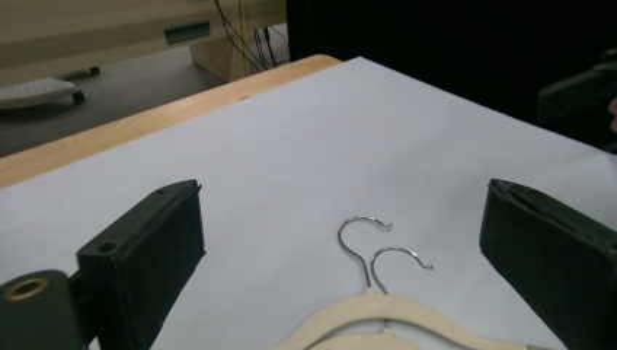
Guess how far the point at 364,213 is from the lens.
12.4 in
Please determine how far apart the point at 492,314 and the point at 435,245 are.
2.7 in
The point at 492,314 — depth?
9.5 in
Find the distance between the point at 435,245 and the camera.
11.4 in
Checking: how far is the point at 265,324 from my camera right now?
9.0 in
